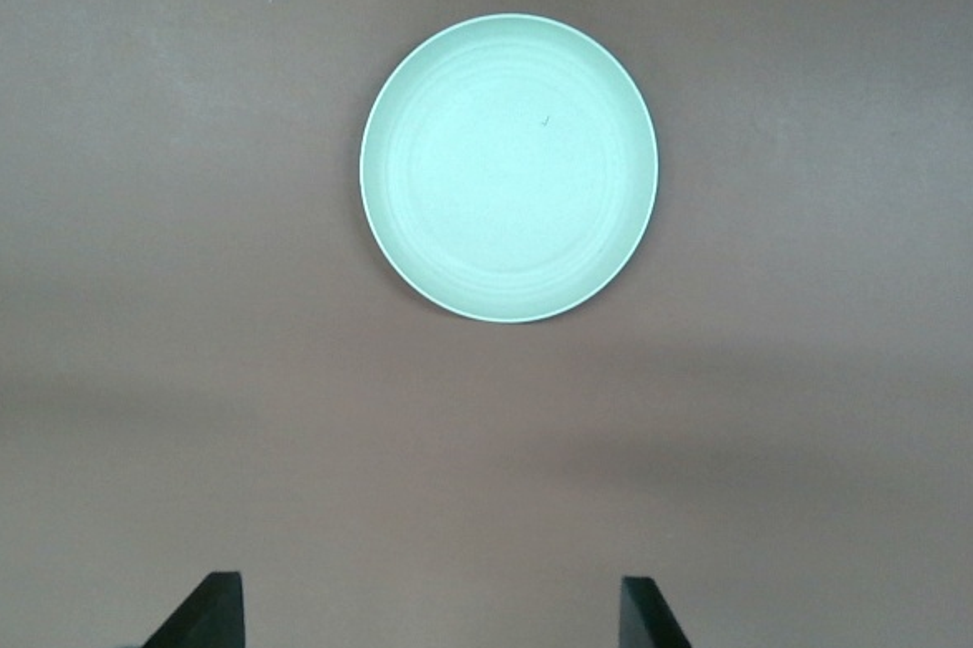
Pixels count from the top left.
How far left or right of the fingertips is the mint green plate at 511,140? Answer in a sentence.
Seen from the wrist camera, the mint green plate at 511,140 is offset from the fingertips by 0.039 metres right.
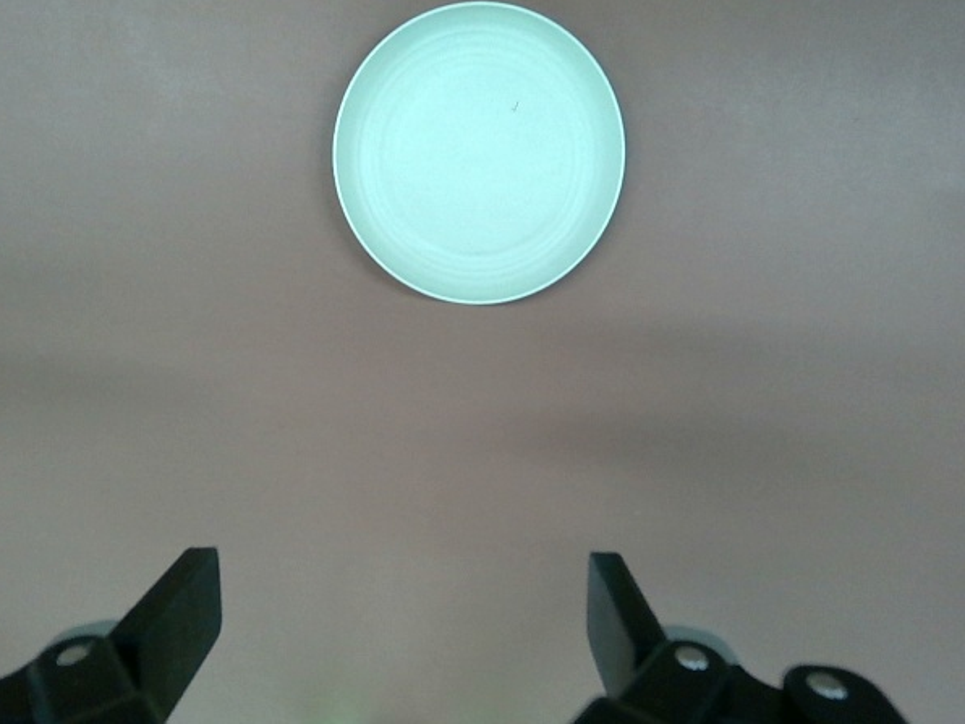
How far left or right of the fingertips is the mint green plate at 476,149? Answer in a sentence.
Seen from the wrist camera, the mint green plate at 476,149 is offset from the fingertips by 0.035 metres right.
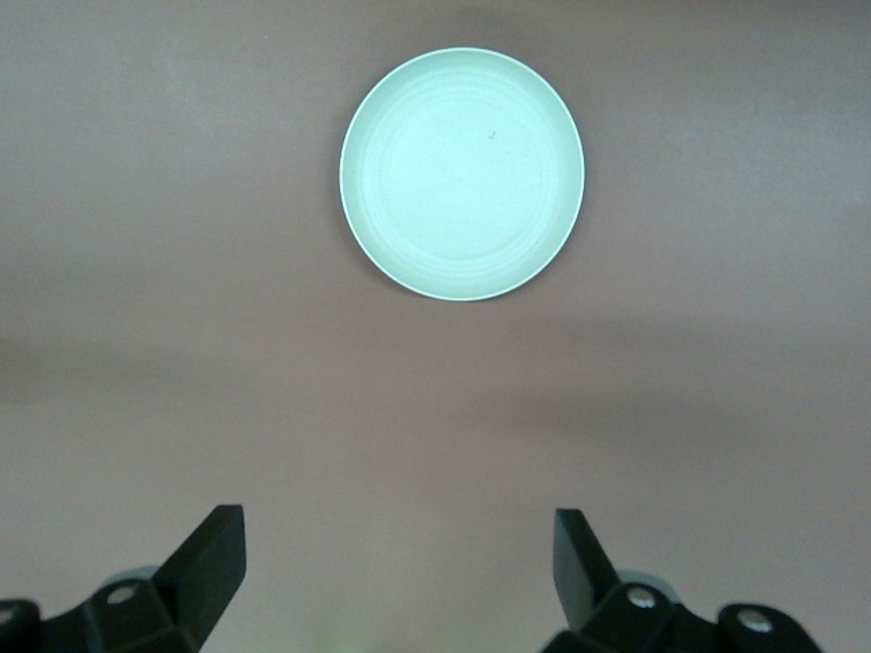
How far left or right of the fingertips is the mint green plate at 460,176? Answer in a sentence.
Seen from the wrist camera, the mint green plate at 460,176 is offset from the fingertips by 0.035 metres right.
